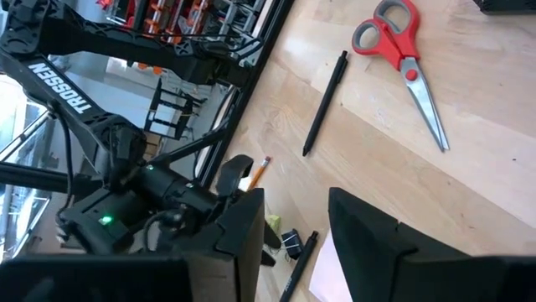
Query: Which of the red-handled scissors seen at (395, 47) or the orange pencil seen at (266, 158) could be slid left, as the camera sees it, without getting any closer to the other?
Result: the orange pencil
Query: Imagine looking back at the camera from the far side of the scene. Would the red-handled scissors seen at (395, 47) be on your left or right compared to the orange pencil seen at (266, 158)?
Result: left
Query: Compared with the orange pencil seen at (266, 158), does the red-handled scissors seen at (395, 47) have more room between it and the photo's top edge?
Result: no
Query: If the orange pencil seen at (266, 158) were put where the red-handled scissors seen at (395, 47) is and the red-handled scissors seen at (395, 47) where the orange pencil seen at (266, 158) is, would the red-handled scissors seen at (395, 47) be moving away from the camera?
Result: yes
